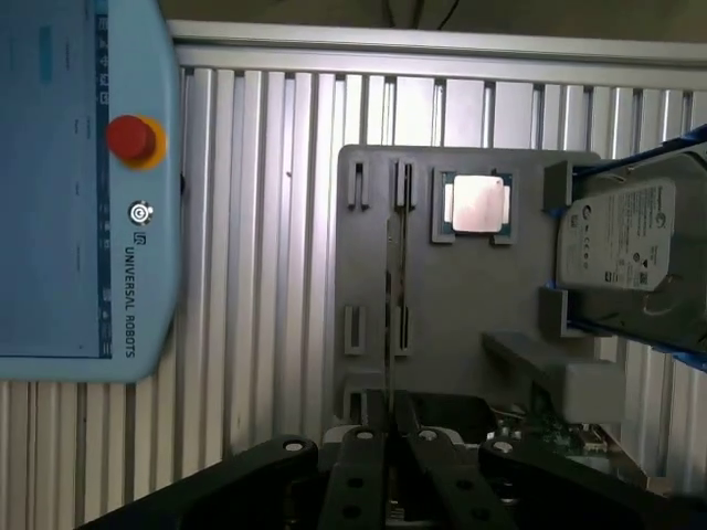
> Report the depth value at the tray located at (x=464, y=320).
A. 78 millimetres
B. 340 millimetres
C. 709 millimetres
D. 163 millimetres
B
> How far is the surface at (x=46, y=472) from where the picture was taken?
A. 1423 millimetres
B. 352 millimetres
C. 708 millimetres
B
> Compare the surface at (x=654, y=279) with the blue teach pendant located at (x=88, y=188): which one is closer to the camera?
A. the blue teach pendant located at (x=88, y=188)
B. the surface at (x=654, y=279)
B
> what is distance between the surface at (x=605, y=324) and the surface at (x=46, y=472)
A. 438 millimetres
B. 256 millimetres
A
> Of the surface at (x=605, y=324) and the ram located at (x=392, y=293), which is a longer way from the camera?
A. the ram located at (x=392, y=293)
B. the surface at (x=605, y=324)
A
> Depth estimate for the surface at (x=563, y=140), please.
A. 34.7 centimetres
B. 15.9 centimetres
A
